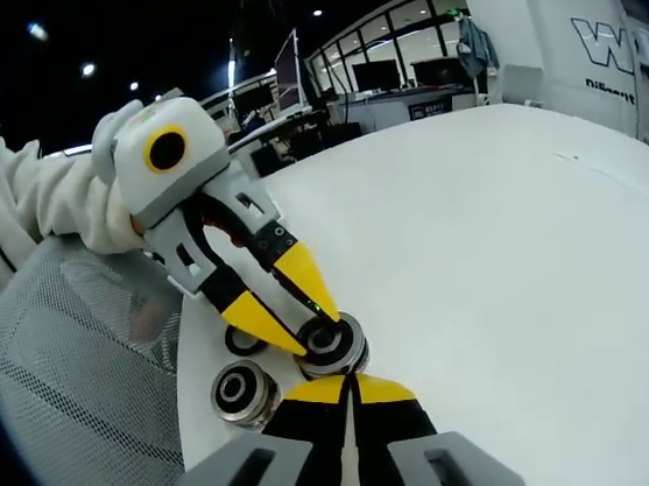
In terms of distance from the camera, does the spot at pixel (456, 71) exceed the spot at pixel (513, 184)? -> Yes.
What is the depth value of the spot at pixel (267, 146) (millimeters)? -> 3291 millimeters, roughly.
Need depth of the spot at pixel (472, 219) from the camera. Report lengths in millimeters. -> About 195 millimeters.
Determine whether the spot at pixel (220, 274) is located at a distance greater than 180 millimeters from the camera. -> No.
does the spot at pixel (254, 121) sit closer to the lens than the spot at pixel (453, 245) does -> No.
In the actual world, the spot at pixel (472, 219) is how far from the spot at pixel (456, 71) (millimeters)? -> Around 2431 millimeters, point to point.
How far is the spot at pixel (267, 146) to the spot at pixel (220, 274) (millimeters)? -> About 3542 millimeters apart.
